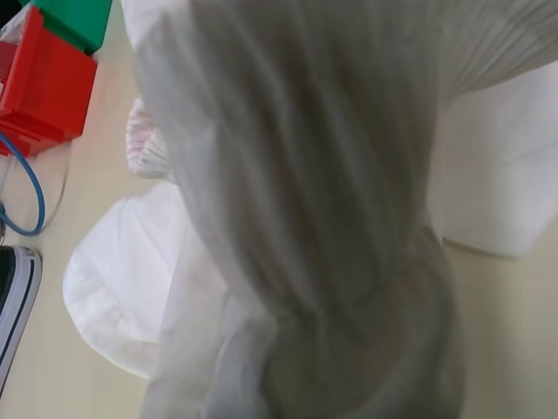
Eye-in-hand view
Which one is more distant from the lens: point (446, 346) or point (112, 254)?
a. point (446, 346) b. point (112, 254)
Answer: b.
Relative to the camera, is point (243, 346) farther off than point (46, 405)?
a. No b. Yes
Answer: a.
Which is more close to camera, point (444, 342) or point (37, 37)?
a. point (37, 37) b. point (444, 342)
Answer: b.
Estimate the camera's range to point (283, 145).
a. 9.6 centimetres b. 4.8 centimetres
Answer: a.
